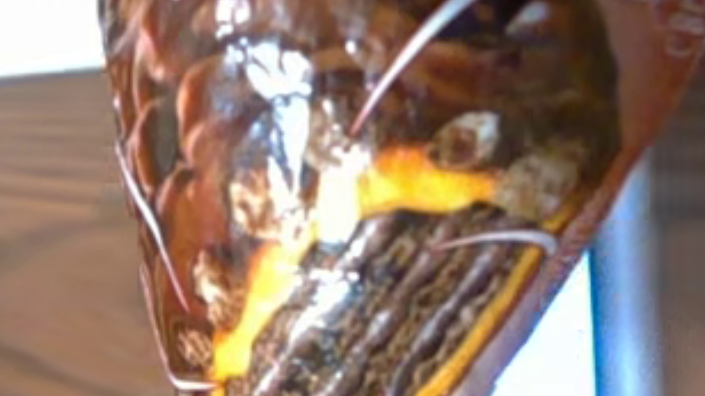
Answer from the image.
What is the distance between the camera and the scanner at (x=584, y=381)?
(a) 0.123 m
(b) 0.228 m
b
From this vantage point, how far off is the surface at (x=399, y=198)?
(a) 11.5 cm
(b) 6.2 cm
b
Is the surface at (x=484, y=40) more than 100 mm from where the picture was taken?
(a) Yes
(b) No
b
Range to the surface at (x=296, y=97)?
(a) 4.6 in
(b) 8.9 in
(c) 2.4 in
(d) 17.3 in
c
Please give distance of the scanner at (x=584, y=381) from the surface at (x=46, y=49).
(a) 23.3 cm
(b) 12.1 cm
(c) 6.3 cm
a
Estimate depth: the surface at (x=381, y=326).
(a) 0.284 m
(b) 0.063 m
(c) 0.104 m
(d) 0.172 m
b
